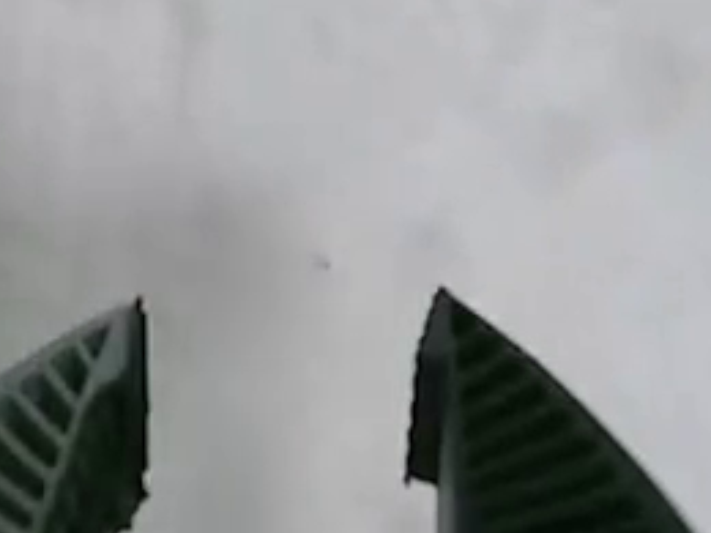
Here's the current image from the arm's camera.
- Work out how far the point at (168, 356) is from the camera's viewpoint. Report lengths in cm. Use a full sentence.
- The point at (168, 356) is at a depth of 14.7 cm.
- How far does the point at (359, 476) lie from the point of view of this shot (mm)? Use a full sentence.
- The range from the camera to the point at (359, 476) is 147 mm.
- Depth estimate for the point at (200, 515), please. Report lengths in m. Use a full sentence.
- Measured from the camera, the point at (200, 515) is 0.149 m away.
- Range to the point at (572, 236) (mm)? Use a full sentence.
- The point at (572, 236) appears at a camera distance of 142 mm.
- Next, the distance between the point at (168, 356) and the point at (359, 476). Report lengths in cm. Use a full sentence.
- The distance from the point at (168, 356) to the point at (359, 476) is 2.6 cm.
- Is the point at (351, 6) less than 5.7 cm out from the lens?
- No.
